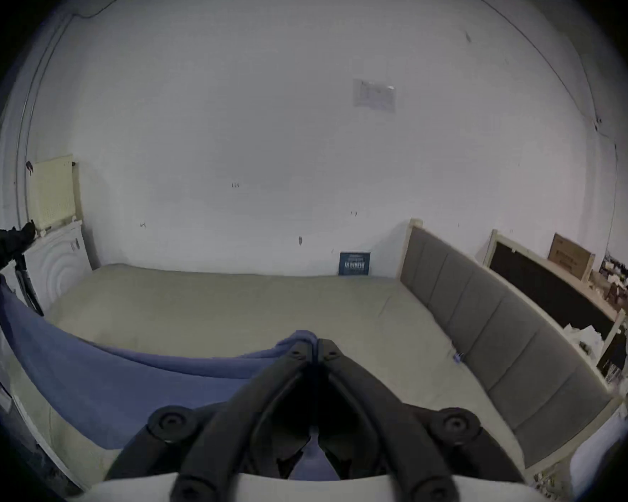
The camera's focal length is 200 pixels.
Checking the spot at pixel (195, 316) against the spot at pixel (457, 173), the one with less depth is the spot at pixel (195, 316).
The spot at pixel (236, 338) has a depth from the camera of 62.8 cm.
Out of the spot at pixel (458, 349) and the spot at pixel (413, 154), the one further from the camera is the spot at pixel (413, 154).
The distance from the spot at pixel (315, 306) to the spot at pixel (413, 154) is 94.1 cm.
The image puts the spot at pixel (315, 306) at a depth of 84.1 cm.
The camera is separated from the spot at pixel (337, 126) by 87.1 cm.
